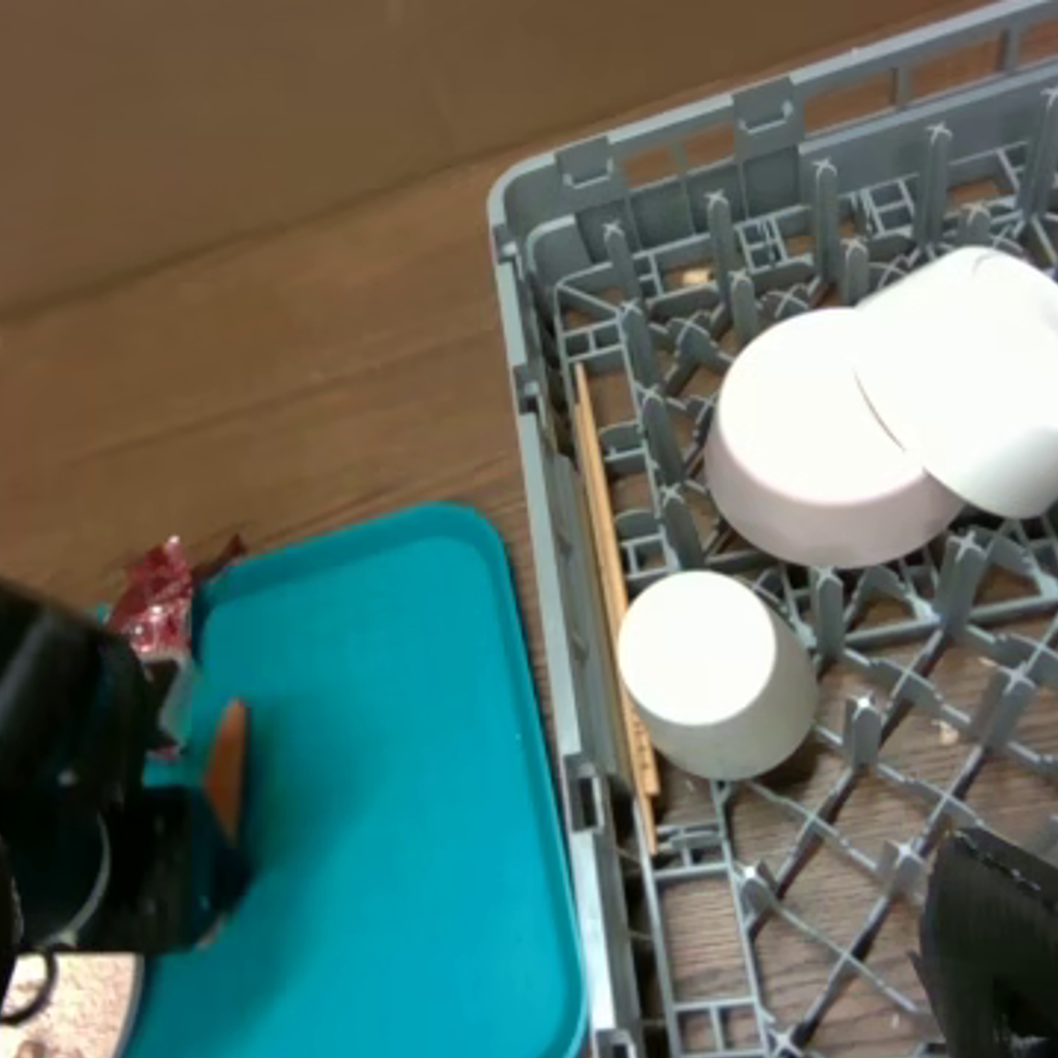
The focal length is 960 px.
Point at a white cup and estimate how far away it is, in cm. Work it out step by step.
Position in the image: (714, 658)
Edges: (640, 712), (790, 637)
Apparent size = sqrt((790 - 640)^2 + (712 - 637)^2) = 168 px
Actual size ≈ 5.9 cm
Distance from the camera = focal length * actual size / apparent size = 960 * 5.9 / 168 = 33.7 cm
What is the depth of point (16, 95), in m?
0.621
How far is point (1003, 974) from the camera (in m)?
0.082
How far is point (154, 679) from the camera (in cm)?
43.5
